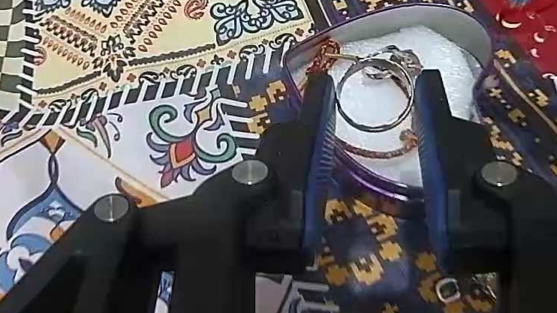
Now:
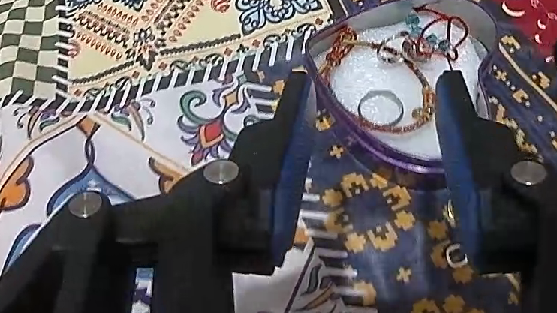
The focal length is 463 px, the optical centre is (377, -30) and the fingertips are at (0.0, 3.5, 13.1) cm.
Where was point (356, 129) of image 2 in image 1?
[338, 153]
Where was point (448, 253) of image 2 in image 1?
[438, 287]
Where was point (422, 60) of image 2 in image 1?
[410, 76]
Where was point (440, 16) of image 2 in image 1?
[430, 28]
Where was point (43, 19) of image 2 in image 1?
[9, 23]
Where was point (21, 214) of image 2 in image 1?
out of view
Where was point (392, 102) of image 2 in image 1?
[378, 123]
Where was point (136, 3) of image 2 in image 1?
[105, 8]
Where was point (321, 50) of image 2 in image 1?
[301, 64]
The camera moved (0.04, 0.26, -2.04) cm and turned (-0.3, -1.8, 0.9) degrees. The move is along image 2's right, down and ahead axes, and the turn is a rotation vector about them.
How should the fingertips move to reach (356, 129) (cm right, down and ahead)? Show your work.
In image 1: (338, 153)
Lens distortion: too large to triangulate
Depth by eye ≈ 19.9 cm
Right of the camera ≈ -1.0 cm
Down from the camera ≈ 7.1 cm
From the fingertips = (right, down, depth) - fingertips = (-1.0, 7.1, 19.9) - (0.0, 3.5, 13.1) = (-1.0, 3.6, 6.8) cm
Between the fingers? no
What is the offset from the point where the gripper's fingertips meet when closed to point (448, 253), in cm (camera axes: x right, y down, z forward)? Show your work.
In image 1: (438, 287)
Lens distortion: too large to triangulate
Depth by eye ≈ 17.6 cm
Right of the camera ≈ 3.1 cm
Down from the camera ≈ 12.5 cm
From the fingertips = (right, down, depth) - fingertips = (3.1, 12.5, 17.6) - (0.0, 3.5, 13.1) = (3.1, 9.0, 4.5) cm
Between the fingers? no
